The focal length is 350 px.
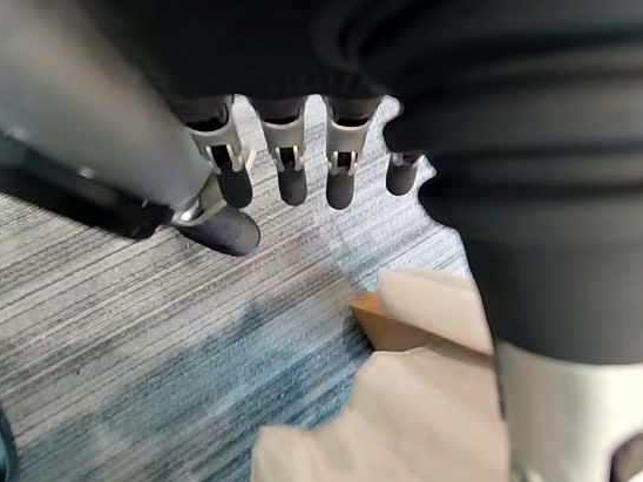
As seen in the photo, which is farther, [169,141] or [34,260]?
[34,260]

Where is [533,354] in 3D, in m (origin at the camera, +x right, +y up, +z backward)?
(0.039, -0.021, -0.067)

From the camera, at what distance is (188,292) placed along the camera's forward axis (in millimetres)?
532

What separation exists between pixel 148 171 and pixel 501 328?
179 mm

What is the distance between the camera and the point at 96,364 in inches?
19.45

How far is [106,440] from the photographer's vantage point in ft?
1.606

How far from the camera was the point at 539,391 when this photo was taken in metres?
0.068

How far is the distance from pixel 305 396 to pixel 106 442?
28.6 centimetres

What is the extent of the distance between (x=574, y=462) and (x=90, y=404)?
1.928 ft

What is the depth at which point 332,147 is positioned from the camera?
0.160 meters

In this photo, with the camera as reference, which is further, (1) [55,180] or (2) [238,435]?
(2) [238,435]

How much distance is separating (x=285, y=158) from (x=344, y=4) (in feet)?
0.361

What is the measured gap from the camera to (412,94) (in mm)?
62

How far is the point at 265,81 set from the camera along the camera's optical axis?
8.0 cm

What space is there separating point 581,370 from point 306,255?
52.8cm

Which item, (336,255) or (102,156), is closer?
(102,156)

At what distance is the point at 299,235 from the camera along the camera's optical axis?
0.584 metres

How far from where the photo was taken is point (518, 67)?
0.159 ft

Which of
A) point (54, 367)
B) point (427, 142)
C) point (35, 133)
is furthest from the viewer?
point (54, 367)

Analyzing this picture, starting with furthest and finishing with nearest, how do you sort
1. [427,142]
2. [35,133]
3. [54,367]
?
[54,367] → [35,133] → [427,142]

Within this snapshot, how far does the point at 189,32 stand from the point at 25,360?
579 millimetres

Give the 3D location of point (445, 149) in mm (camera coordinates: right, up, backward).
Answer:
(21, 15, -60)

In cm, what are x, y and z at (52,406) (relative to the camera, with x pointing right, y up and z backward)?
(-36.5, -22.4, -47.4)
